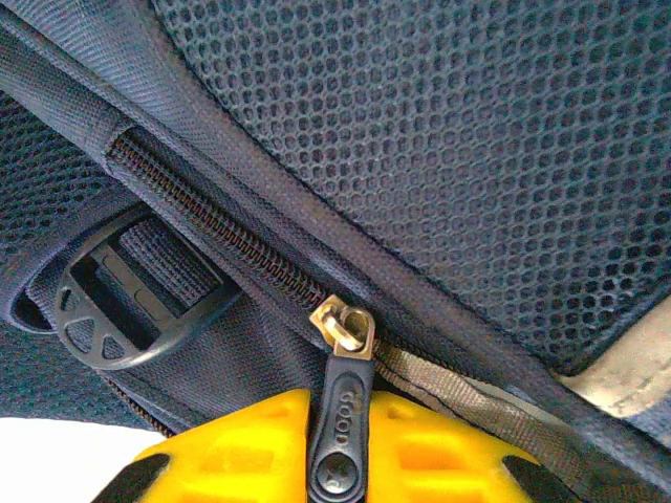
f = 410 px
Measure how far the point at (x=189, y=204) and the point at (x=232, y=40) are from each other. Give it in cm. 3.3 centimeters.
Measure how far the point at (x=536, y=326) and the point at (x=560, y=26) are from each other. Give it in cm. 4.4 centimeters.
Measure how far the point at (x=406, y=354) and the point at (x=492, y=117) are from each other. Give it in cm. 4.5 centimeters.
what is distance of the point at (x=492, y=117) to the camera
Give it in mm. 61 millimeters.
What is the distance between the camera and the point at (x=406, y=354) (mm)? 80 millimeters.
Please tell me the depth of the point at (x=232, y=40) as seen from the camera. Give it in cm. 6.8 centimeters.
